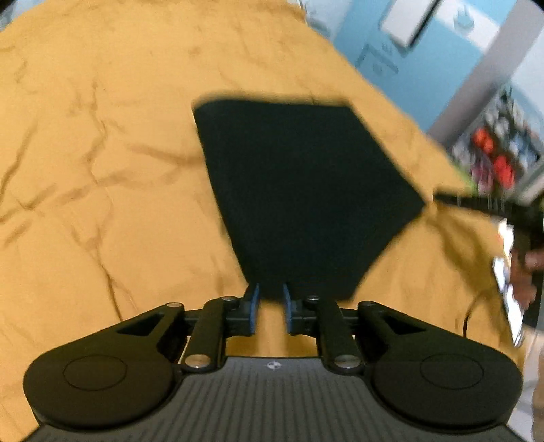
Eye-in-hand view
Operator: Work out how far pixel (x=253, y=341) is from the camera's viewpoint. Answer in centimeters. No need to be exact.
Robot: 15
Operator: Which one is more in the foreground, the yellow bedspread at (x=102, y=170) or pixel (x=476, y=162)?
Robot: yellow bedspread at (x=102, y=170)
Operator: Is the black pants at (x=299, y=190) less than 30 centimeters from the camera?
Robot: yes
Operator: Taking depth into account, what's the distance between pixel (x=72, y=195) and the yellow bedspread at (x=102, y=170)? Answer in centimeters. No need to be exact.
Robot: 4
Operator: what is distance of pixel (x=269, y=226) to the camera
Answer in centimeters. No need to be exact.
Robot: 20
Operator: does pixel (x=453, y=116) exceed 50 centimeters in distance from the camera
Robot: yes
